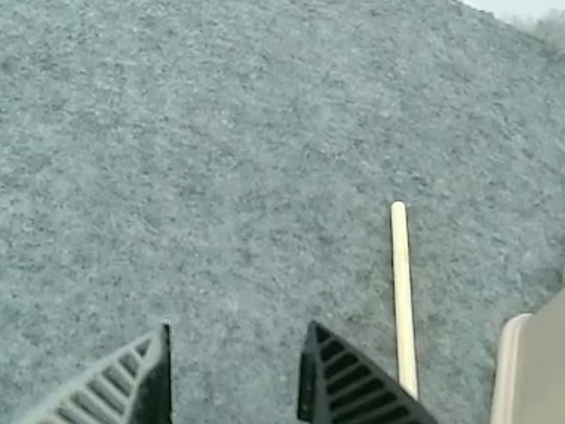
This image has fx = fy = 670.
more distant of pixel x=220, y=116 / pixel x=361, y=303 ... pixel x=220, y=116
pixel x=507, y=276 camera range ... 11.0 inches
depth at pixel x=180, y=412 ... 7.9 inches
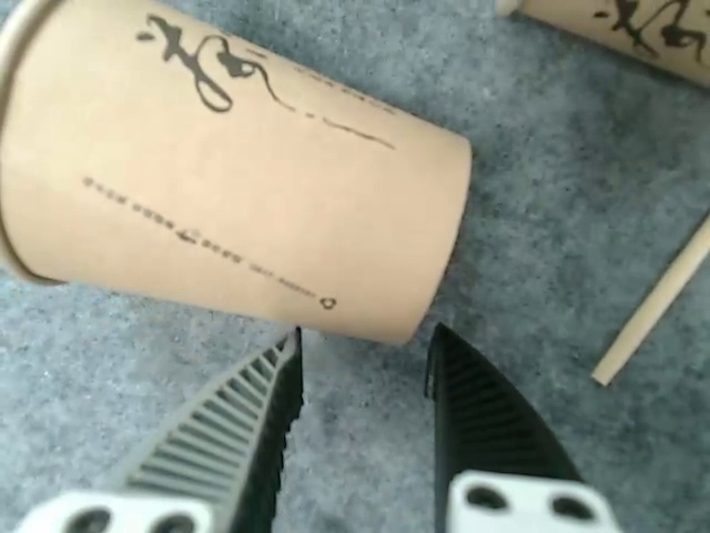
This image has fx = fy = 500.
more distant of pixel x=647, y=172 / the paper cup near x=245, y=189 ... pixel x=647, y=172
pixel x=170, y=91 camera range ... 3.6 inches
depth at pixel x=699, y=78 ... 4.9 inches
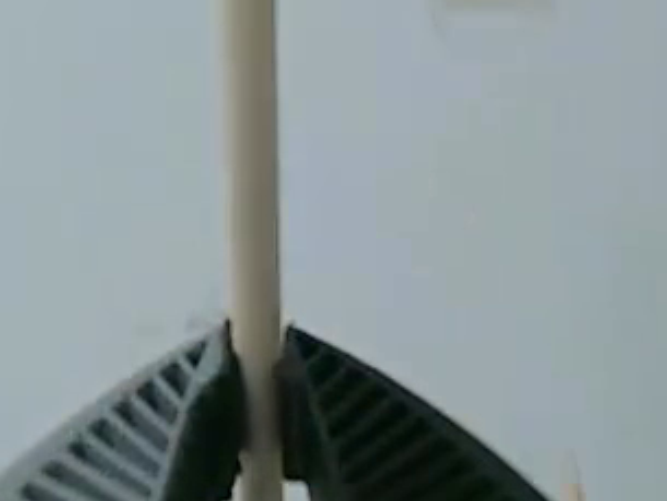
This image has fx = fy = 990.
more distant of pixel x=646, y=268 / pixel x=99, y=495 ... pixel x=646, y=268
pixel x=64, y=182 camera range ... 15.1 inches
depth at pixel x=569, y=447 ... 17.2 inches
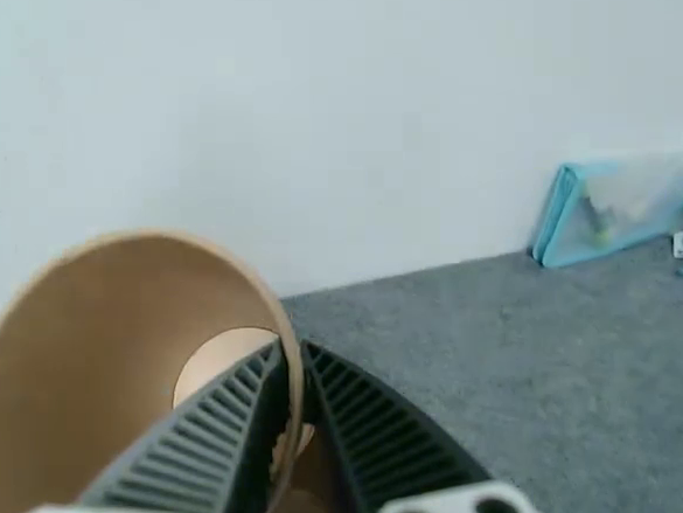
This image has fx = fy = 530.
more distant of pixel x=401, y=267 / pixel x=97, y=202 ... pixel x=401, y=267
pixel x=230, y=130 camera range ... 14.2 inches
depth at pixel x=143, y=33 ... 11.7 inches
